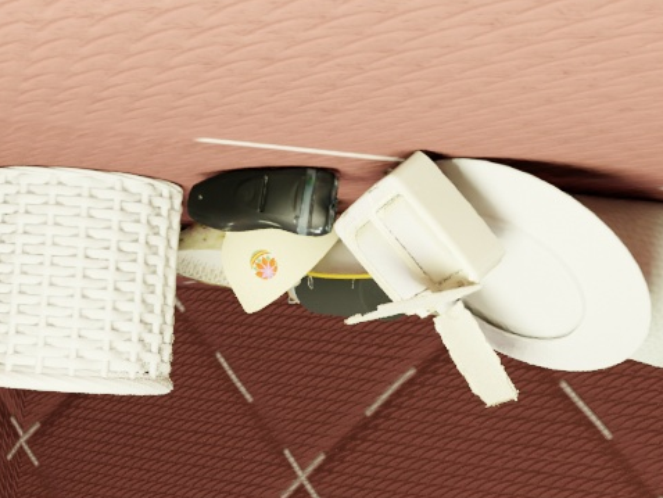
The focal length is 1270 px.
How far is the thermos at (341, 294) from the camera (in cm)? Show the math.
Opposite edges: (292, 295), (390, 300)
True size across the line of sight ≈ 9.9 cm
Size in pixels = √((390 - 292)² + (300 - 295)²) = 98 px
Depth = focal length × true size / size in pixels = 1270 × 9.9 / 98 = 128.3 cm
